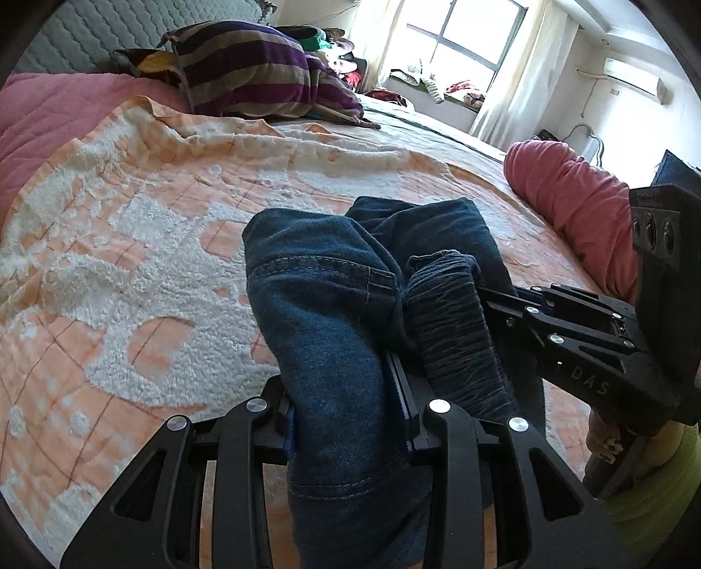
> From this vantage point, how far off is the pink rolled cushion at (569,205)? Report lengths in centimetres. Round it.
Approximately 52 centimeters.
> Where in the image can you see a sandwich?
Not visible.
